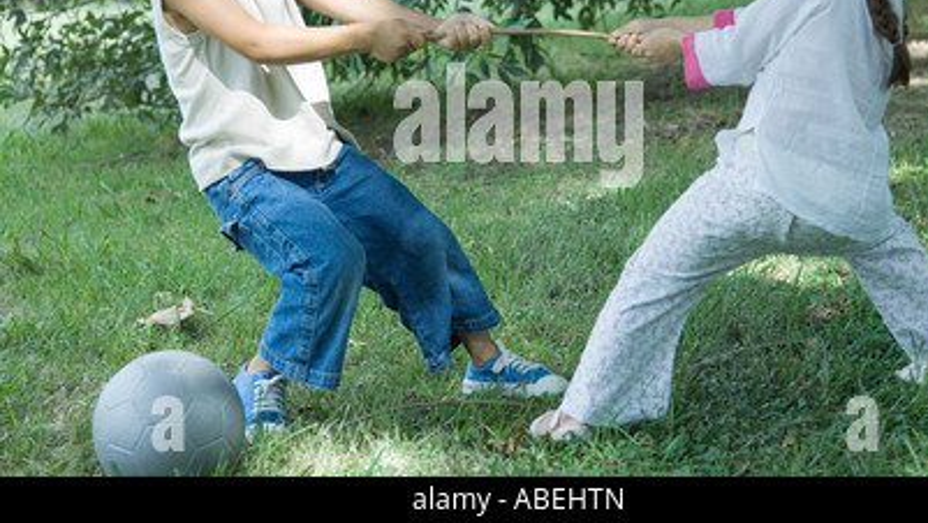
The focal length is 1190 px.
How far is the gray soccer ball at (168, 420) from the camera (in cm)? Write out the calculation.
Endpoints: (91, 418), (245, 418)
Actual size ~ 34.4 cm
Size in pixels = 245 - 91 = 154 px
Distance = focal length * actual size / size in pixels = 1190 * 34.4 / 154 = 265.8 cm
